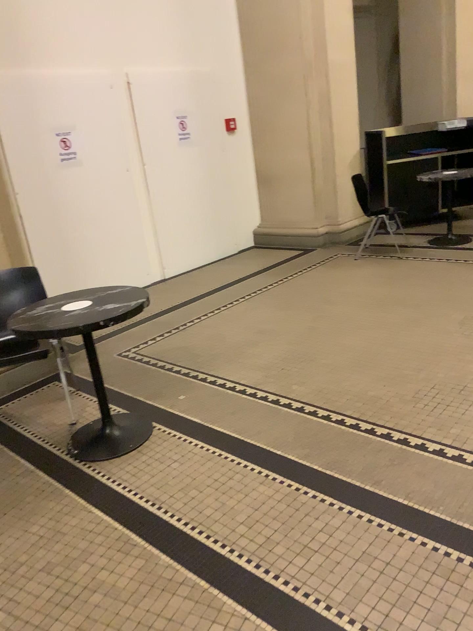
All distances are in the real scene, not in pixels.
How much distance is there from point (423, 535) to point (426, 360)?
55.1 inches

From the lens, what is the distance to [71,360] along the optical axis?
3.60m

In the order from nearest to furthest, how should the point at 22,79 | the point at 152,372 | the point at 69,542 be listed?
the point at 69,542, the point at 152,372, the point at 22,79

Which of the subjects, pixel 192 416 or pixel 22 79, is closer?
pixel 192 416

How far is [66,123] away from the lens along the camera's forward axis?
4.74 metres

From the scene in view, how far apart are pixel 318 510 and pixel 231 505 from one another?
34 centimetres

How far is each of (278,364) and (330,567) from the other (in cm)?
162

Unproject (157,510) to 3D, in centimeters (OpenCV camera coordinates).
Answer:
(-31, 81, 210)

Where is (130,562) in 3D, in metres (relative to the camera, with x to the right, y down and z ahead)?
(-0.37, 0.90, 1.85)

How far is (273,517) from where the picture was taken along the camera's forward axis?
197cm

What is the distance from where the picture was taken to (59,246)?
4.78 meters

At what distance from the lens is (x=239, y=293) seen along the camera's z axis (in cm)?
479

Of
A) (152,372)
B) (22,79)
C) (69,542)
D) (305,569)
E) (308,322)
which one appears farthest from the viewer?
(22,79)

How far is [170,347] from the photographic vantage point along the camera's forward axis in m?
3.75

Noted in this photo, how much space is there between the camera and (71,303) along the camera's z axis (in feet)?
8.46

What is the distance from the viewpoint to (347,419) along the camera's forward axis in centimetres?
257

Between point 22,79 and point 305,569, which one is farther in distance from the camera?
point 22,79

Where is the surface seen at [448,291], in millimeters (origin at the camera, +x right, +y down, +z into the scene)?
(1668, -139, 4094)

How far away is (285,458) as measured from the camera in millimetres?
2320

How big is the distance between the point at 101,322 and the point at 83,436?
77 centimetres

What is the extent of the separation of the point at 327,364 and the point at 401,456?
994 millimetres

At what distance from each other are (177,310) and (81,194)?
58.7 inches

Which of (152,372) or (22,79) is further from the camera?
(22,79)
